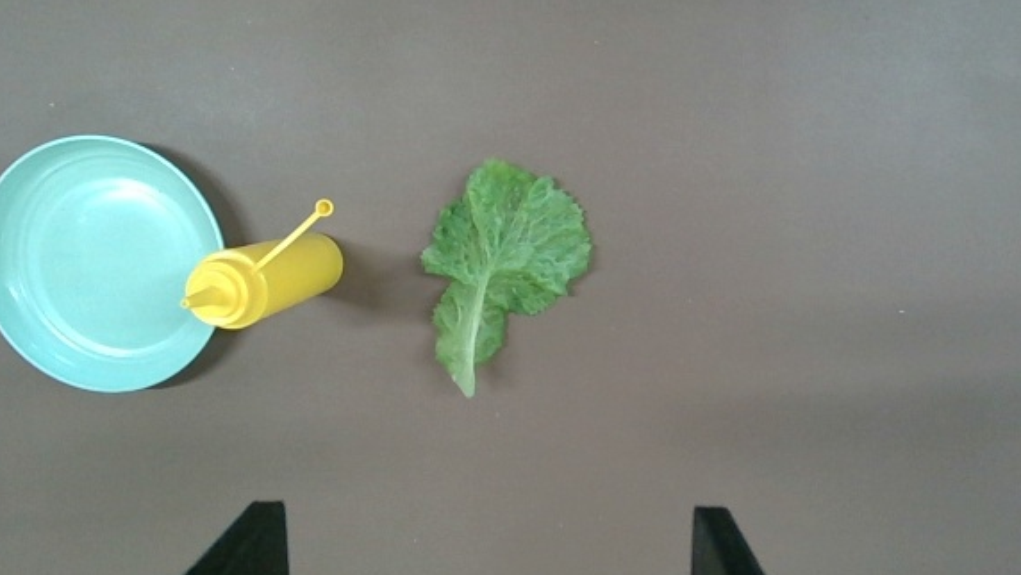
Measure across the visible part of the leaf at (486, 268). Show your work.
Actual size ≈ 14.0 cm
Edges: (435, 324), (560, 189)
Size in pixels = √((560 − 435)² + (324 − 189)²) = 184 px
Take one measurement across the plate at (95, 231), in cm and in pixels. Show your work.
Actual size ≈ 19.7 cm
Edges: (80, 387), (111, 139)
Size in pixels = √((111 − 80)² + (387 − 139)²) = 250 px
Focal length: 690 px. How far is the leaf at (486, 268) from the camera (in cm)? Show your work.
Depth = focal length × actual size / size in pixels = 690 × 14.0 / 184 = 52.5 cm
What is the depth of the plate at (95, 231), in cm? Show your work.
Depth = focal length × actual size / size in pixels = 690 × 19.7 / 250 = 54.4 cm
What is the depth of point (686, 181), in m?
0.522
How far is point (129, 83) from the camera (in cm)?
53.2
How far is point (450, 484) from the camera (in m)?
0.562
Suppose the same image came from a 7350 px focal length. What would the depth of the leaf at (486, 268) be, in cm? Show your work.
Depth = focal length × actual size / size in pixels = 7350 × 14.0 / 184 = 559.2 cm
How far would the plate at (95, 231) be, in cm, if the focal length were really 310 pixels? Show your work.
Depth = focal length × actual size / size in pixels = 310 × 19.7 / 250 = 24.4 cm
